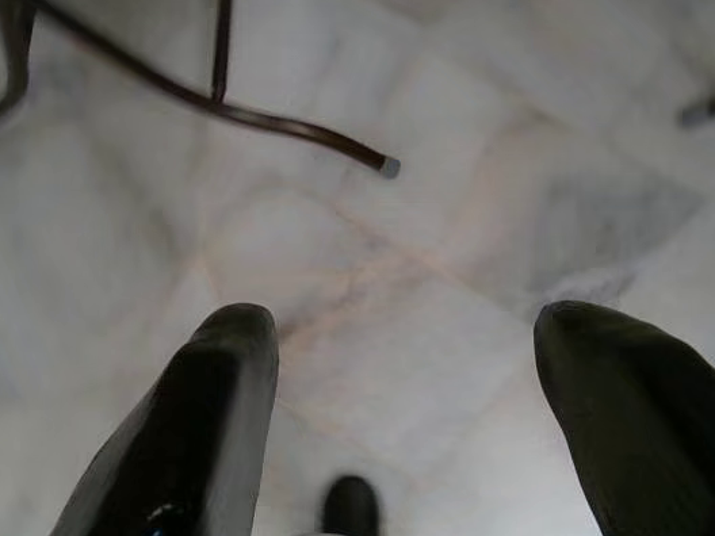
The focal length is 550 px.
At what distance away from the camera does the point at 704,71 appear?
2.798 feet

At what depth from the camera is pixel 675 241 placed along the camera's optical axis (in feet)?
2.19

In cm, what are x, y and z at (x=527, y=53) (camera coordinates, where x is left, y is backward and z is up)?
(-25.6, -84.4, 32.5)

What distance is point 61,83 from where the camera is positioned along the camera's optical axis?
0.84 meters

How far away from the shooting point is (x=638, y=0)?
89.0 centimetres

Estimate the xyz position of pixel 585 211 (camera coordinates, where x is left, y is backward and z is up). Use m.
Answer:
(-0.284, -0.692, 0.069)

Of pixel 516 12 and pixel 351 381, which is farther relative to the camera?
pixel 516 12

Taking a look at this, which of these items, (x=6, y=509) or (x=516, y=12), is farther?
(x=516, y=12)

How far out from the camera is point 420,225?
697 millimetres

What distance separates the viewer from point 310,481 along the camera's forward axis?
62.4cm

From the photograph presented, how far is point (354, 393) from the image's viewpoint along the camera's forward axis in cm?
64.6

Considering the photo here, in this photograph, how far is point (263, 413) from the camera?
0.280 ft

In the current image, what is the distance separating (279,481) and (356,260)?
282mm

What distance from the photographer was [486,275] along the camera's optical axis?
671mm

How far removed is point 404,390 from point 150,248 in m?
0.40

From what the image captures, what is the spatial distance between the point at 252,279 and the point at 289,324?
7.7 centimetres

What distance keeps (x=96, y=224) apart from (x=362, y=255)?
0.41 meters

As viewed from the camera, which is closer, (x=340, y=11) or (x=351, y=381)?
(x=351, y=381)

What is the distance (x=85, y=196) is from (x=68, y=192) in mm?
32

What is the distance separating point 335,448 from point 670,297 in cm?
43.1

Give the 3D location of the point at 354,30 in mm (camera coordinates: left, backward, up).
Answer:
(7, -838, 362)
